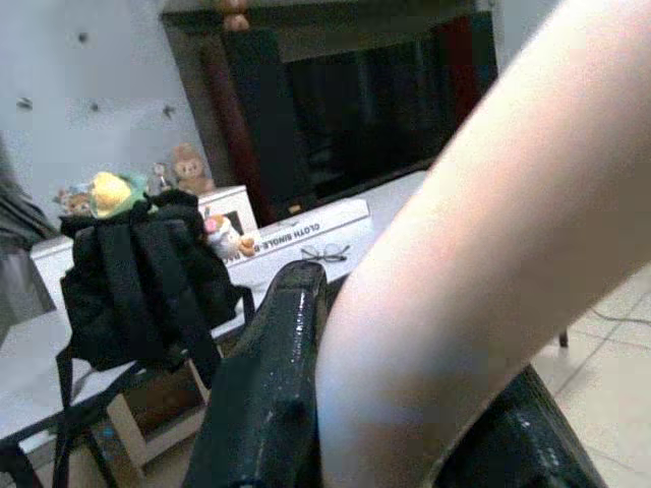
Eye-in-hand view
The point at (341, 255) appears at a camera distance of 40 inches.
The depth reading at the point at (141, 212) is 25 inches.
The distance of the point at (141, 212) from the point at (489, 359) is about 25 inches.
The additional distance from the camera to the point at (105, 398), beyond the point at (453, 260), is 23 inches.
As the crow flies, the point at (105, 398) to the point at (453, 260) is 29 inches.
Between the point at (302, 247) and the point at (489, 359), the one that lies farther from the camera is the point at (302, 247).
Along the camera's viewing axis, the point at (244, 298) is 31 inches out.
